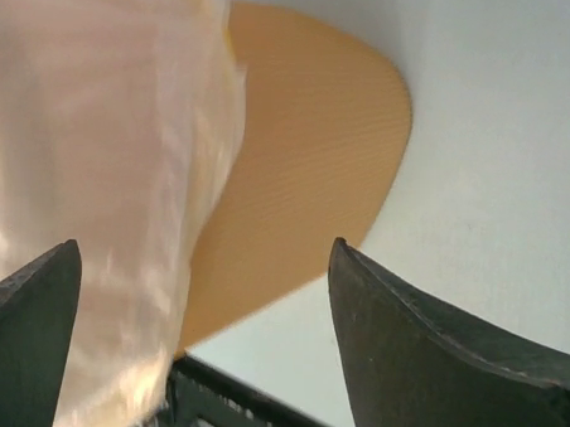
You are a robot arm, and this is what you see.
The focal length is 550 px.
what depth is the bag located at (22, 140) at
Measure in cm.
18.6

